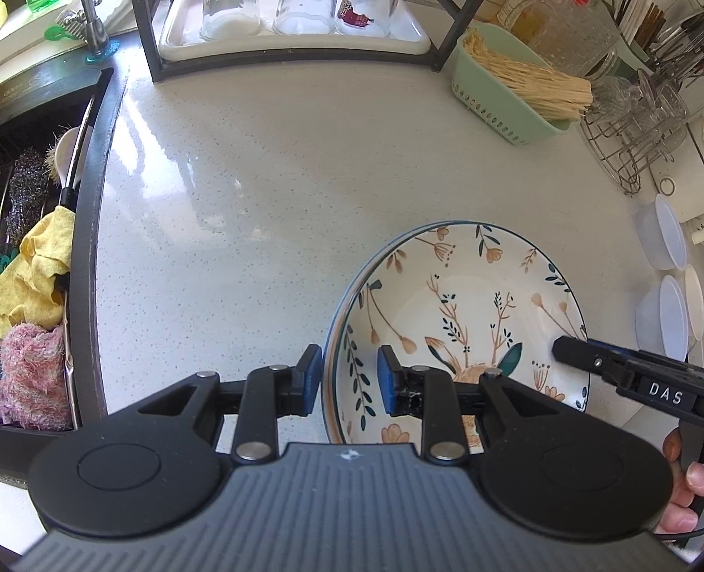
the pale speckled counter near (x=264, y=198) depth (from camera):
0.22 metres
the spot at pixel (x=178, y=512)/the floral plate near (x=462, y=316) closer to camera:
The spot at pixel (x=178, y=512)
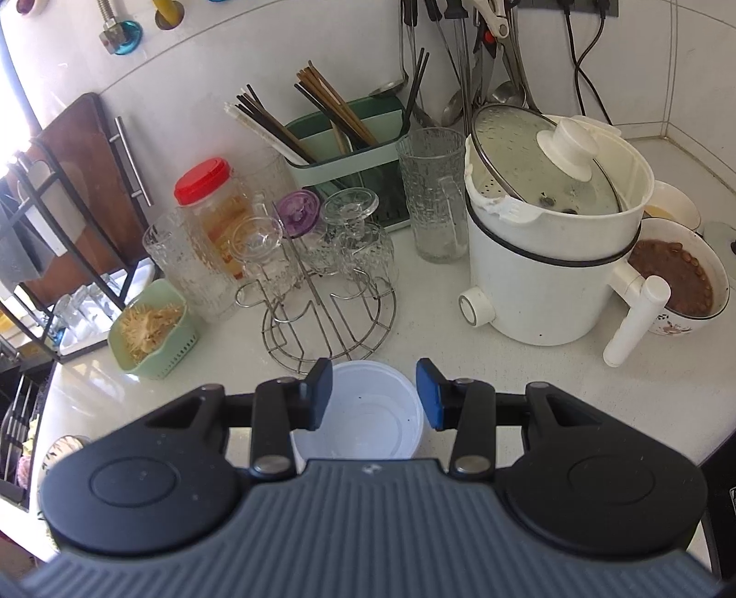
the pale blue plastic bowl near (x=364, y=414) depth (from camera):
0.32 metres
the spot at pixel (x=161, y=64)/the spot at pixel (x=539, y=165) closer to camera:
The spot at pixel (x=539, y=165)
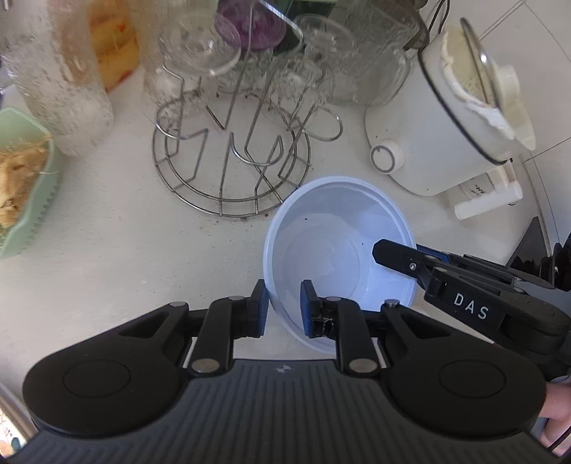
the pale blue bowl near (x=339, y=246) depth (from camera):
0.20 metres
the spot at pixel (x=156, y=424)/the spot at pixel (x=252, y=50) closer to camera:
The spot at pixel (x=156, y=424)
